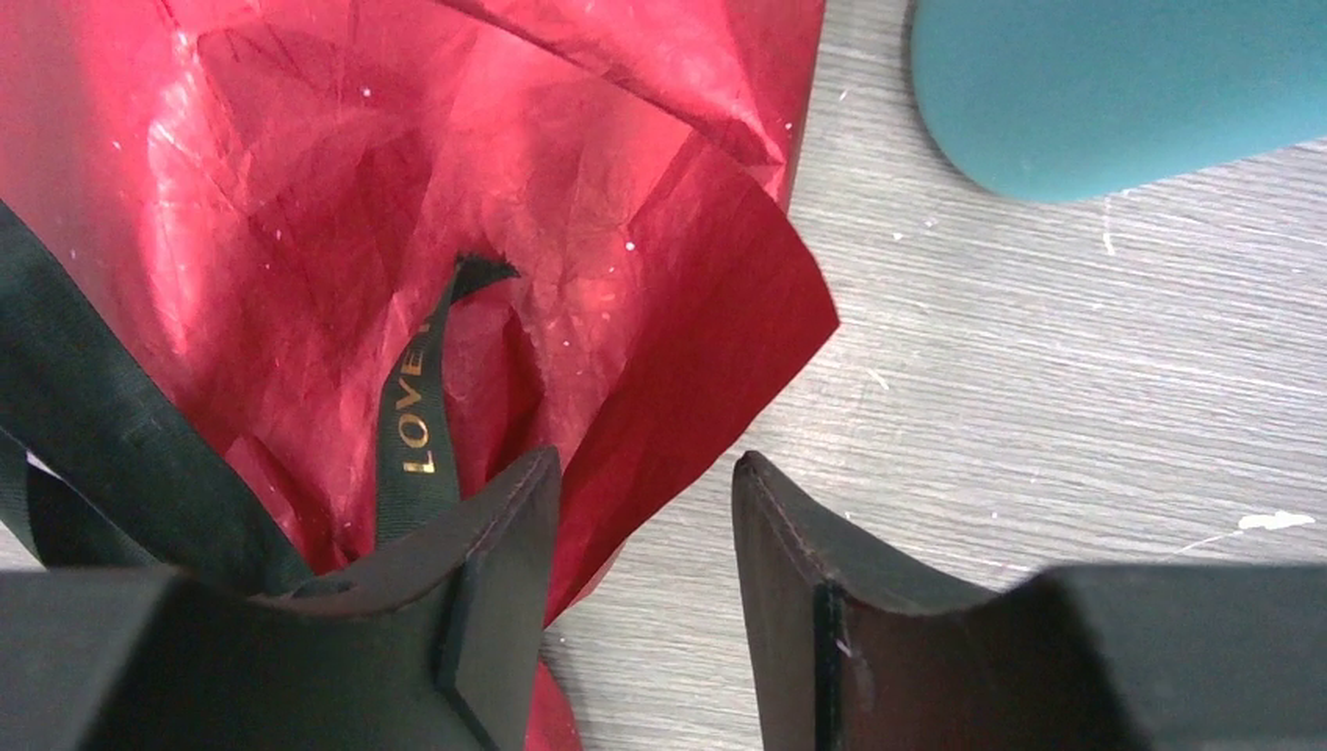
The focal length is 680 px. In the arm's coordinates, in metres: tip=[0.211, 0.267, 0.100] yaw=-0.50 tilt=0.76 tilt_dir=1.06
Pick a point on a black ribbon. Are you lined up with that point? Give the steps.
Black ribbon: pixel (144, 501)
Spot straight below the gripper: (642, 452)
Gap right in the picture ≈ -0.102 m
Gap up in the picture ≈ -0.005 m
Picture right, in the arm's axes = (cos(yaw), sin(yaw)) = (cos(-0.50), sin(-0.50)) = (0.878, -0.479)
Picture up, in the arm's axes = (-sin(yaw), cos(yaw)) = (0.479, 0.878)
Move = gap right × picture right + gap up × picture up = -0.102 × (0.878, -0.479) + (-0.005) × (0.479, 0.878) = (-0.092, 0.044) m
New position = tip + move = (0.211, 0.267) + (-0.092, 0.044) = (0.119, 0.311) m
Distance to move = √((-0.092)² + 0.044²) = 0.102 m
Lined up (within 0.02 m)? 0.102 ≥ 0.02, so no
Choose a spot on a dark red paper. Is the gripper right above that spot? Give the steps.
Dark red paper: pixel (265, 152)
Spot straight below the gripper: (642, 452)
Gap right in the picture ≈ -0.084 m
Gap up in the picture ≈ 0.069 m
Picture right, in the arm's axes = (cos(yaw), sin(yaw)) = (cos(-0.50), sin(-0.50)) = (0.878, -0.479)
Picture up, in the arm's axes = (-sin(yaw), cos(yaw)) = (0.479, 0.878)
Move = gap right × picture right + gap up × picture up = -0.084 × (0.878, -0.479) + 0.069 × (0.479, 0.878) = (-0.041, 0.101) m
New position = tip + move = (0.211, 0.267) + (-0.041, 0.101) = (0.170, 0.368) m
Distance to move = √((-0.041)² + 0.101²) = 0.109 m
Lined up (within 0.02 m)? 0.109 ≥ 0.02, so no
